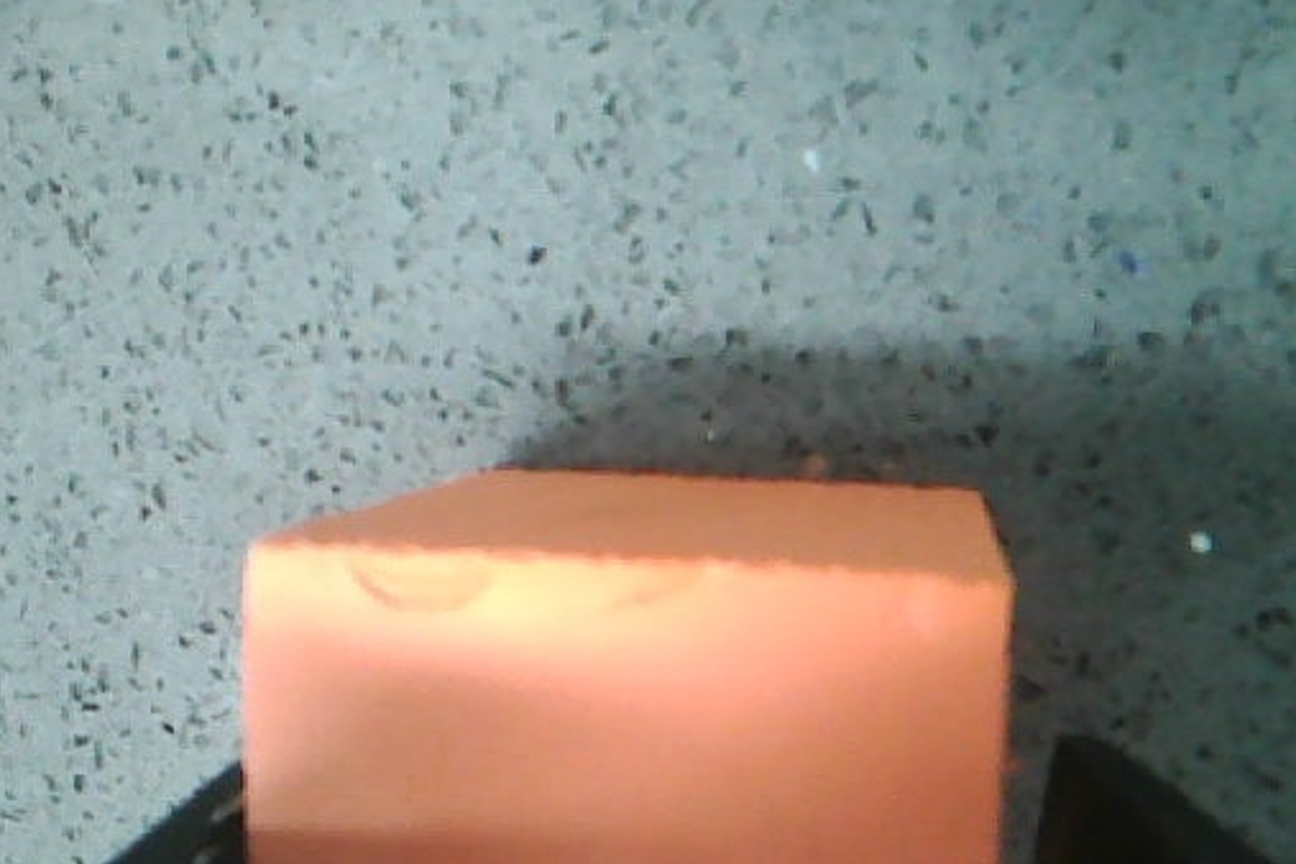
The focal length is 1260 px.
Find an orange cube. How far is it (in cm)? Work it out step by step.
Pixel: (622, 811)
Endpoints: (249, 806), (1000, 806)
Apparent size = 1000 - 249 = 751 px
True size: about 5.8 cm
Distance from the camera = focal length * true size / apparent size = 1260 * 5.8 / 751 = 9.7 cm
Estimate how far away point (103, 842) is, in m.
0.17
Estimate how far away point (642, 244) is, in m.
0.15
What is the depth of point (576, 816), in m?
0.10
